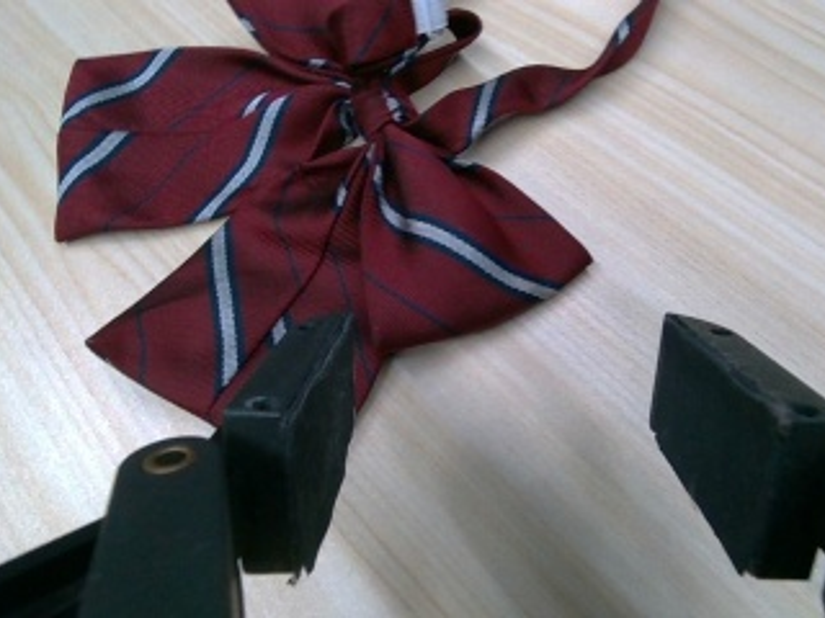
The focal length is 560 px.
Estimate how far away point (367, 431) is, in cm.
13.1
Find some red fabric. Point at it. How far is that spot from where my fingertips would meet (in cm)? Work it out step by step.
Where the fingertips would meet: at (494, 341), depth ~ 11.2 cm
Red fabric: at (388, 233), depth ~ 13.9 cm
Forward = object depth - fingertip depth = 13.9 - 11.2 = 2.7 cm
Right of the fingertips ~ -2.4 cm
Down from the fingertips ~ -2.5 cm
Straight-line distance = sqrt(forward**2 + right**2 + down**2) = sqrt(2.7**2 + (-2.4)**2 + (-2.5)**2) = 4.4 cm
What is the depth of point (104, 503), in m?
0.128
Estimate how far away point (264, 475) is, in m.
0.066
